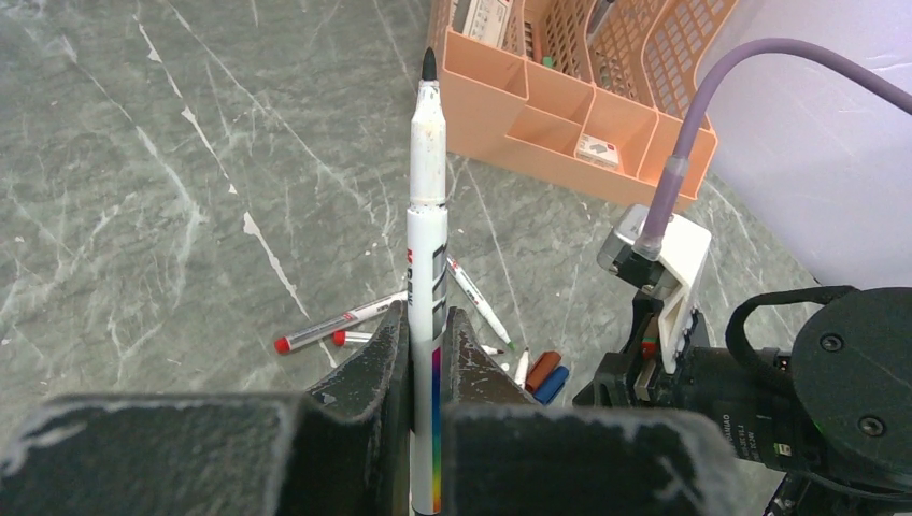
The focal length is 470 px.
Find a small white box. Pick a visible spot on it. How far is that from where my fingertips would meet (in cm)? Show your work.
Where the fingertips would meet: pixel (435, 315), depth: about 14.9 cm
Small white box: pixel (597, 151), depth: about 50.1 cm
Forward = object depth - fingertip depth = 50.1 - 14.9 = 35.2 cm
Right of the fingertips: about 16.0 cm
Down from the fingertips: about -13.6 cm
Distance = sqrt(forward^2 + right^2 + down^2) = sqrt(35.2^2 + 16.0^2 + (-13.6)^2) = 41.0 cm
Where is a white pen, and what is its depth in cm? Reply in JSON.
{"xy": [426, 215], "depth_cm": 10.7}
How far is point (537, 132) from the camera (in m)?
0.488
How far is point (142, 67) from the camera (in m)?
0.395
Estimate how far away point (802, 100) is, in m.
0.595
